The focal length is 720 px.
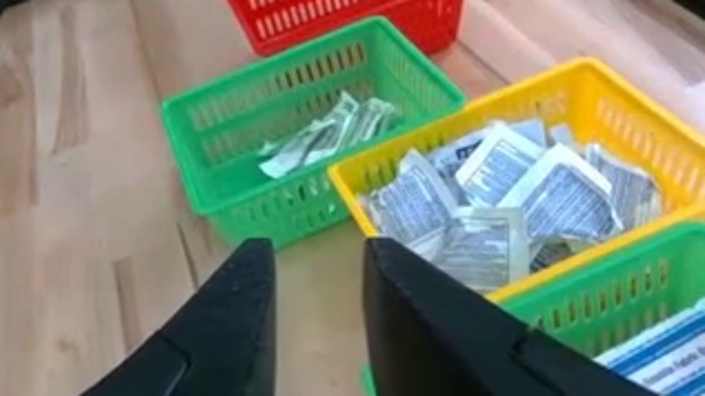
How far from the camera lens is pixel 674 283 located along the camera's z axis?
0.319 meters

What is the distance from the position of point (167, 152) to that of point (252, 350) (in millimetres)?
435

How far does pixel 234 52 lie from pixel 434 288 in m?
0.494

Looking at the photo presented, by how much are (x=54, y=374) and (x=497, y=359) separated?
1.159ft

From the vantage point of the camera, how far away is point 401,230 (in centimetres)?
35.4

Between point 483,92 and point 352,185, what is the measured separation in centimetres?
14.9

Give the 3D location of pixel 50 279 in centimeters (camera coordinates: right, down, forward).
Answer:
(-18.3, 4.9, 42.1)

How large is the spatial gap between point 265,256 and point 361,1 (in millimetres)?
490

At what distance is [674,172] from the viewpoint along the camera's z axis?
353mm

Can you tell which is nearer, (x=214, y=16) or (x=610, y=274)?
(x=610, y=274)

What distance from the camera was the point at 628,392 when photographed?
6.9cm

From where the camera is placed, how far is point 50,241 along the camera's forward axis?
445 mm

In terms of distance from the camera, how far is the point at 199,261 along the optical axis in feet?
1.351

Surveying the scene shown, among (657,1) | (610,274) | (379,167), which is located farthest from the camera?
(657,1)

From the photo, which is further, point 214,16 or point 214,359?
point 214,16

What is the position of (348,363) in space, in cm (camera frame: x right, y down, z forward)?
(-0.3, 7.9, 35.2)

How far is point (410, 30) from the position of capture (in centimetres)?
49.0

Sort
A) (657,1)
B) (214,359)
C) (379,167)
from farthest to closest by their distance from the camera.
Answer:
(657,1) → (379,167) → (214,359)

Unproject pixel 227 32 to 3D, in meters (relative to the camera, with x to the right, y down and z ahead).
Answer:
(-0.104, -0.137, 0.582)

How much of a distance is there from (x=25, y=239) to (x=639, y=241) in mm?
358

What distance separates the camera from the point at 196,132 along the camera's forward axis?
44.4 cm

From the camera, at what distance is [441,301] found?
8.8cm
